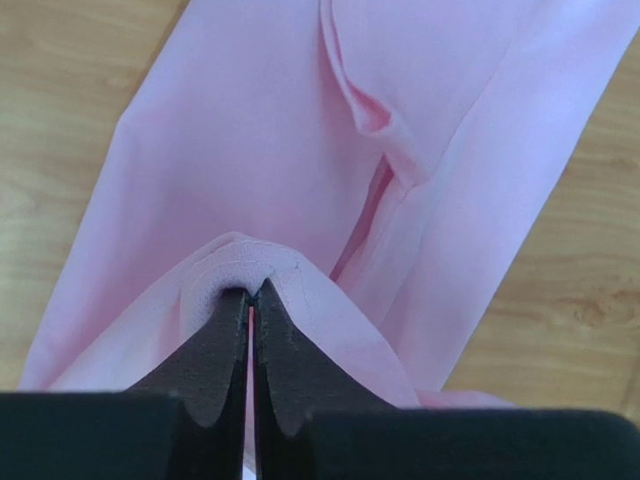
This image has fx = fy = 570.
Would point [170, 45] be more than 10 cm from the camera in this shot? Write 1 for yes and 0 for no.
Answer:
1
